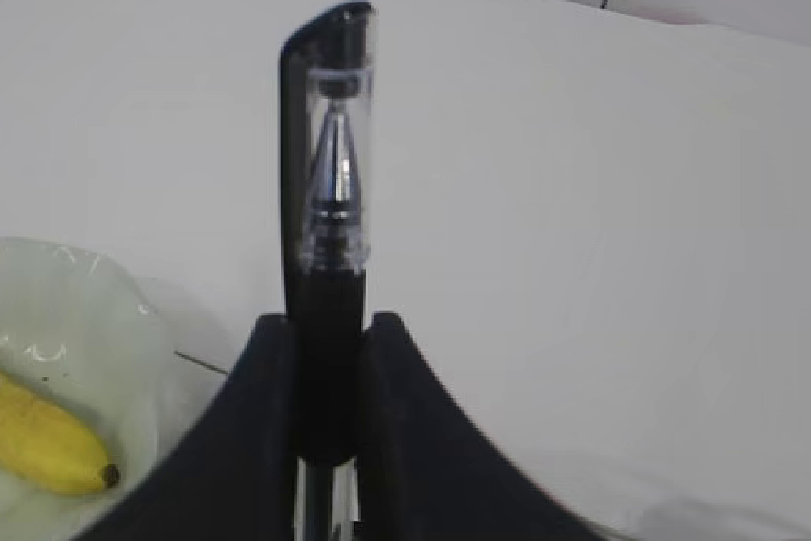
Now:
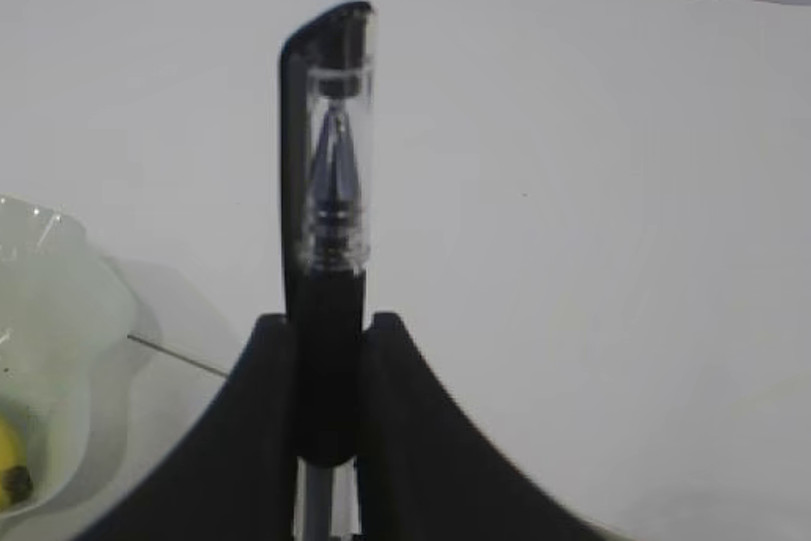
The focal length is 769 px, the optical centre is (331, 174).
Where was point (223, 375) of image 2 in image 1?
[225, 373]
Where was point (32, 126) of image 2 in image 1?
[38, 146]
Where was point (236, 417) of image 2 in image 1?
on the gripper
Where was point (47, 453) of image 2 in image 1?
[121, 448]
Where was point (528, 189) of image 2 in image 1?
[453, 207]
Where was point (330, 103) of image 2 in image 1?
moved
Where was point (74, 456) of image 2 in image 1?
[148, 454]
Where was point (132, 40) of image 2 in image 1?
[111, 50]
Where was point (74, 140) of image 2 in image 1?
[78, 161]
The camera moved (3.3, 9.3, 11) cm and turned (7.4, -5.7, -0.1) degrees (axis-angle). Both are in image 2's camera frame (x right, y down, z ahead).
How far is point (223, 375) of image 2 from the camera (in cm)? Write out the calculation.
Match in image 1: (225, 373)
Lens distortion: small
Corrected for the turn = (225, 373) rotated by (-7.4, 5.7, 0.1) degrees = (299, 481)
Disparity in y = 481 - 375 = 106 px
Pixels from centre = 481 - 174 = 307 px
Depth = (focal length × move down - pixels from centre × move ahead) / disparity = (769 × 9.3 - 307 × 11) / 106 = (7151.7 - 3377) / 106 = 3774.7 / 106 = 35.6 cm
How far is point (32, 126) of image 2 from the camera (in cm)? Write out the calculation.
Match in image 1: (38, 146)
Lens distortion: small
Corrected for the turn = (38, 146) rotated by (-7.4, 5.7, 0.1) degrees = (122, 244)
Disparity in y = 244 - 126 = 118 px
Pixels from centre = 244 - 174 = 70 px
Depth = (focal length × move down - pixels from centre × move ahead) / disparity = (769 × 9.3 - 70 × 11) / 118 = (7151.7 - 770) / 118 = 6381.7 / 118 = 54.1 cm
